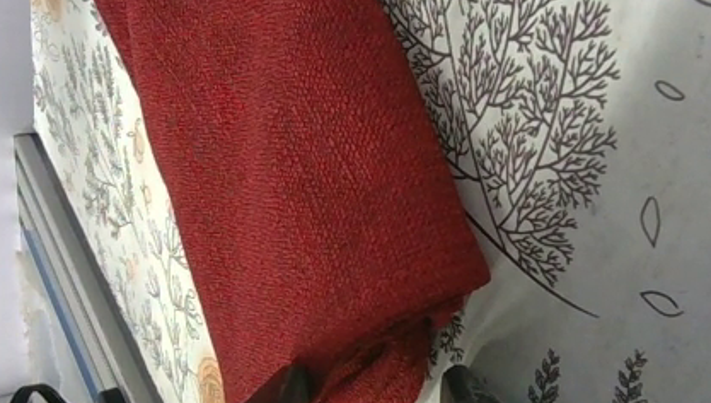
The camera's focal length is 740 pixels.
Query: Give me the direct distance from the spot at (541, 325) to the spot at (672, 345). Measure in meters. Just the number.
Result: 0.026
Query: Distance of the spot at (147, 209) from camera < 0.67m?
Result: yes
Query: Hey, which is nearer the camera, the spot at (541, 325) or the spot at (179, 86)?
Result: spot at (541, 325)
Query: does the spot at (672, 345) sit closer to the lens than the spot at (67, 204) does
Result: yes
